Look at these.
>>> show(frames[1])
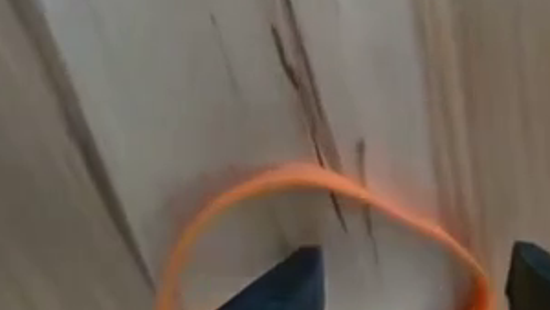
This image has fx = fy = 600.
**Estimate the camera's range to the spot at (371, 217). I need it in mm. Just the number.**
108

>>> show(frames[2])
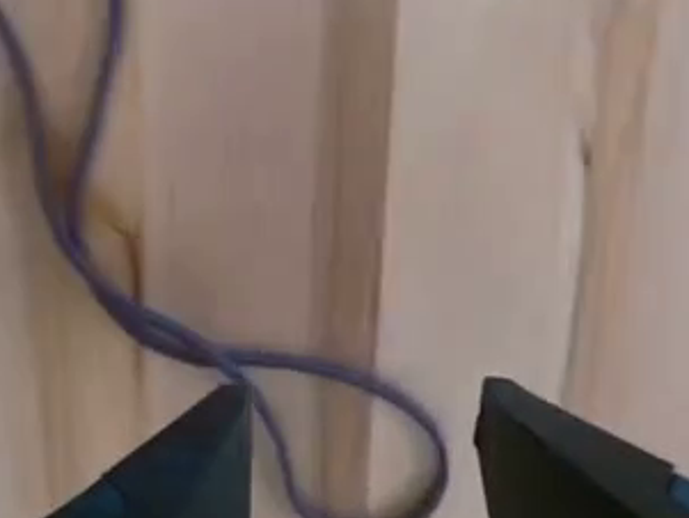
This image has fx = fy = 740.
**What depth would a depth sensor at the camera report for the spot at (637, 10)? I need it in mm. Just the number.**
125

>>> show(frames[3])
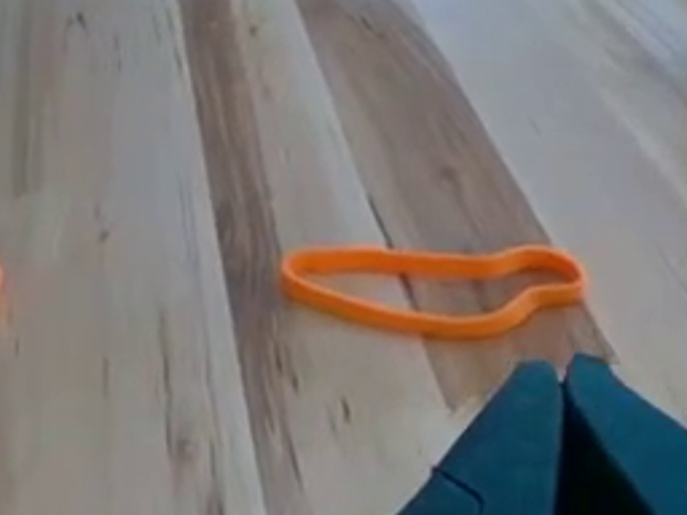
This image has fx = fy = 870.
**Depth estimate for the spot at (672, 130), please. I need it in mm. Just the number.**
269

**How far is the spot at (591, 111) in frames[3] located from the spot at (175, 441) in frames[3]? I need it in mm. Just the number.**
167

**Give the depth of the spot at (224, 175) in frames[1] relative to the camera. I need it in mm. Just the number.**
106

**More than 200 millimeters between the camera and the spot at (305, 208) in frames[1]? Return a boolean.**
false

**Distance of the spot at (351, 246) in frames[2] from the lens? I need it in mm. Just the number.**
135

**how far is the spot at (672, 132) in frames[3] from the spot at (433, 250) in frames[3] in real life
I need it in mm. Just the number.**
93

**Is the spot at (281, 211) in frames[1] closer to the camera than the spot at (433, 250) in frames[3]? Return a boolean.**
true

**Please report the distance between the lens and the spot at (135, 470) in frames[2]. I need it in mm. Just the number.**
72

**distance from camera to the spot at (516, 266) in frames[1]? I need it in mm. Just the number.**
95

